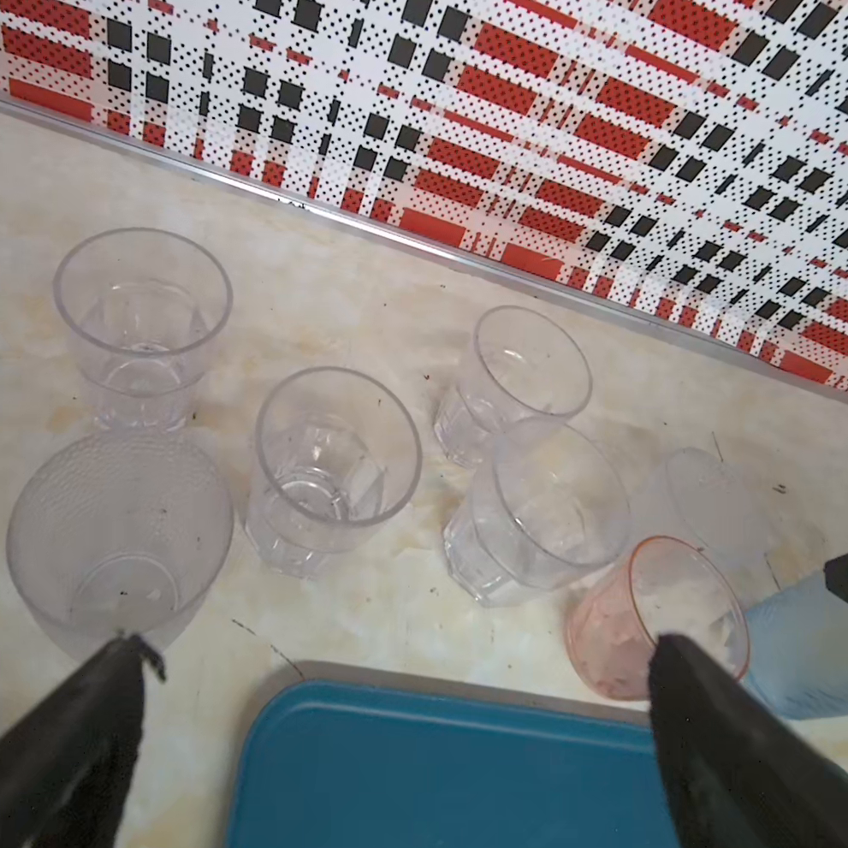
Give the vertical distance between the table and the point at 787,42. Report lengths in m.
0.249 m
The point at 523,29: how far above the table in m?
0.183 m
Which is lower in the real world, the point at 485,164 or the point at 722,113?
The point at 485,164
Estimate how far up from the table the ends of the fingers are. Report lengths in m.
0.227 m
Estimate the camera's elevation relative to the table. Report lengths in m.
0.326 m
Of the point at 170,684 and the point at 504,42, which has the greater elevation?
The point at 504,42
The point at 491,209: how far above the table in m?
0.026 m
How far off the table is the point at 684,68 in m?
0.204 m
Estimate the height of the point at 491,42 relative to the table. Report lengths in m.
0.165 m
